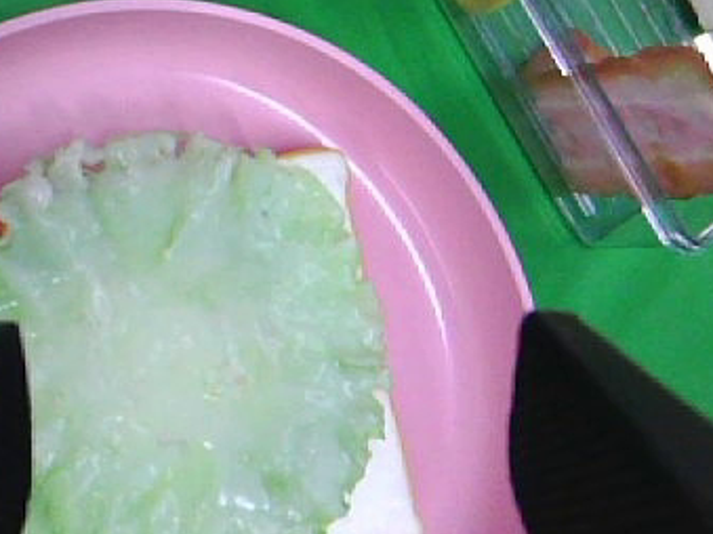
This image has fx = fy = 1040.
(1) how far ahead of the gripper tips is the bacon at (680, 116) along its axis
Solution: About 15.5 cm along the axis.
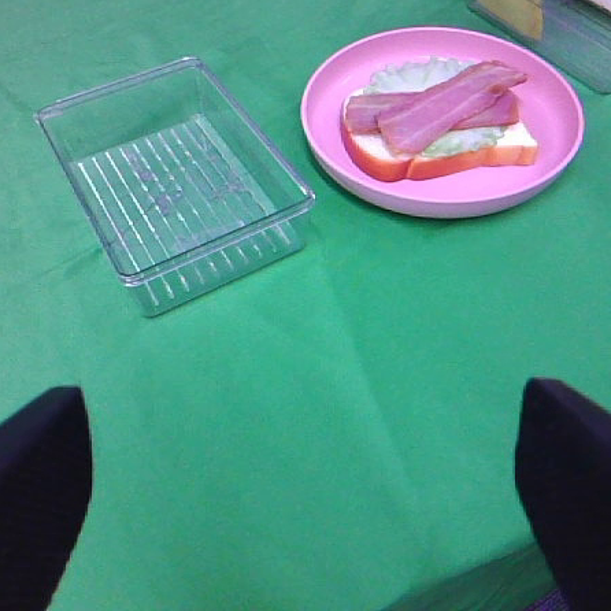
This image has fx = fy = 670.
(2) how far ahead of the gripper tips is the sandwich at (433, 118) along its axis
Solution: About 40.6 cm along the axis.
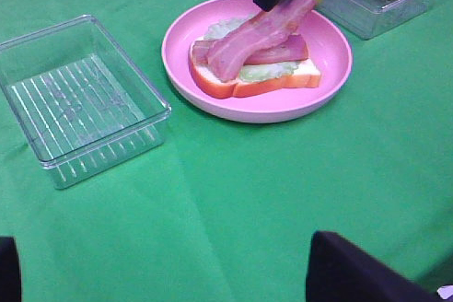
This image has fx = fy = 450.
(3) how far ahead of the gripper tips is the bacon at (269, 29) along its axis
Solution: About 39.5 cm along the axis.
